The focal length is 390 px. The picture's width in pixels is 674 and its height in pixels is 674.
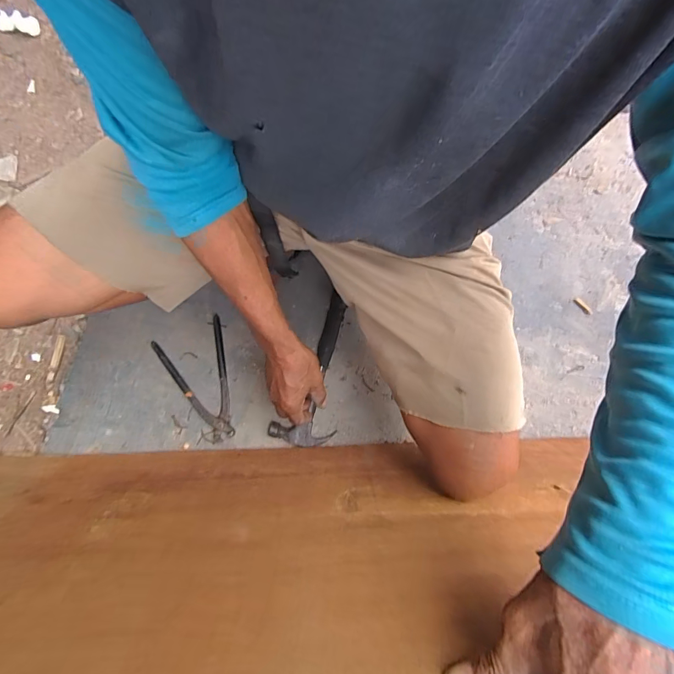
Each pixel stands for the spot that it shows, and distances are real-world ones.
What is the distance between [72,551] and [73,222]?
1.129ft

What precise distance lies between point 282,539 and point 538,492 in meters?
0.329

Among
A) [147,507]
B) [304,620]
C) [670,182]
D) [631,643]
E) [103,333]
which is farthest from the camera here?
[103,333]

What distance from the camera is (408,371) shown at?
458 millimetres

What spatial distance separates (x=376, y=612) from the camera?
0.314m

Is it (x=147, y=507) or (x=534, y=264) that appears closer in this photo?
(x=147, y=507)

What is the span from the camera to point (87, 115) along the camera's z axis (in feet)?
2.763

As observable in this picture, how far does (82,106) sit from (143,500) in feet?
2.804

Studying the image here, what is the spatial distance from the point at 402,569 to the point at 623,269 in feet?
2.379

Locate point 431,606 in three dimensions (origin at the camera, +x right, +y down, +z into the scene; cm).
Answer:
(7.7, 22.1, 31.7)

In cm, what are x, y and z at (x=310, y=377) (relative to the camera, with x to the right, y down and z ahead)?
(-3.6, 5.6, 53.1)

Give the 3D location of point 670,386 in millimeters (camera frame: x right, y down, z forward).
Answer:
(197, 29, 228)

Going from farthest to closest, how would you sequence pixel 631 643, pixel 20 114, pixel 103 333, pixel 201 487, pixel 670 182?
pixel 20 114
pixel 103 333
pixel 201 487
pixel 670 182
pixel 631 643

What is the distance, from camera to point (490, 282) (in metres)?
0.447

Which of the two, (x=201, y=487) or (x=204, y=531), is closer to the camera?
(x=204, y=531)

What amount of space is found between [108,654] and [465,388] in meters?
0.380

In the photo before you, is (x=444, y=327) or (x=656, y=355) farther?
(x=444, y=327)

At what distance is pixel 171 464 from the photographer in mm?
605

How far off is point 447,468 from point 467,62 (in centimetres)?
40.0

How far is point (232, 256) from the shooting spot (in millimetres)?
408

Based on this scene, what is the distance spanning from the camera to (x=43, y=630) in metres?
0.305

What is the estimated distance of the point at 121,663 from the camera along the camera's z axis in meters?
0.272

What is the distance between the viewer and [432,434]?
460 mm
